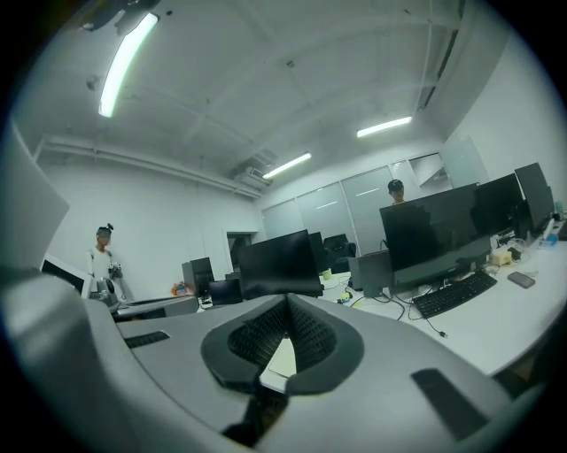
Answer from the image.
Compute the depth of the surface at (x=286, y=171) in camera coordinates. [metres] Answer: 3.96 metres
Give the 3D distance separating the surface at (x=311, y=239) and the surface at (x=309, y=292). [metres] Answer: 0.62 metres
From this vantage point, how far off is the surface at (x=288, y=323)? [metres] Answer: 0.10 metres
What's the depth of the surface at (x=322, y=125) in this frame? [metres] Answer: 2.80 metres
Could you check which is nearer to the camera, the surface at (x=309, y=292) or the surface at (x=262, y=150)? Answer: the surface at (x=309, y=292)
